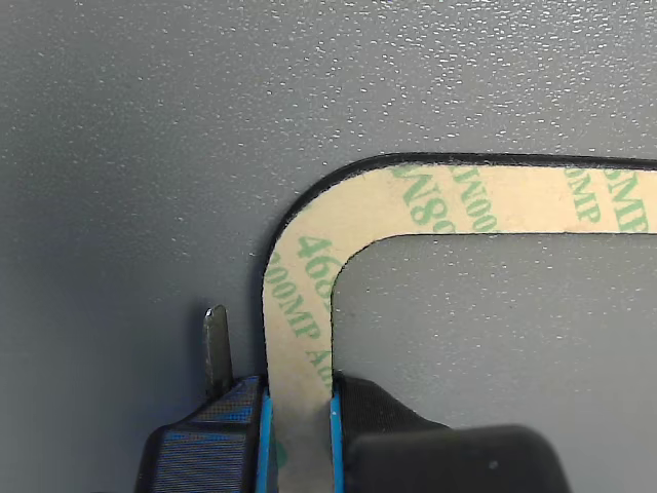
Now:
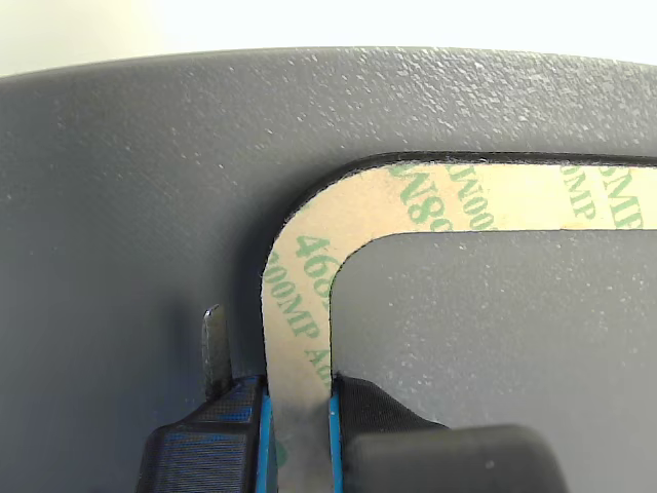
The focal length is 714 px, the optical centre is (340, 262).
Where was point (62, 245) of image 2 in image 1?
out of view
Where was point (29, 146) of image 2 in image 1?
out of view
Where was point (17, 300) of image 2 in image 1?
out of view
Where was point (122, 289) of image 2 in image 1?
out of view
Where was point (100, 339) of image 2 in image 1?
out of view
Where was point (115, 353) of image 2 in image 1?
out of view
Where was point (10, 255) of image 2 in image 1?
out of view
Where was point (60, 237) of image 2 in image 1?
out of view
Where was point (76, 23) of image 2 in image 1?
out of view
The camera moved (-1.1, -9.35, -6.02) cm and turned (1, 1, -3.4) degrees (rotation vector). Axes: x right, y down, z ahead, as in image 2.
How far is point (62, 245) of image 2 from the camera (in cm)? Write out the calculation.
Same point in image 1: out of view, so can't triangulate
Depth: about 12.9 cm
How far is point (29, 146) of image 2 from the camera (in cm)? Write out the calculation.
Same point in image 1: out of view, so can't triangulate
Depth: about 12.0 cm
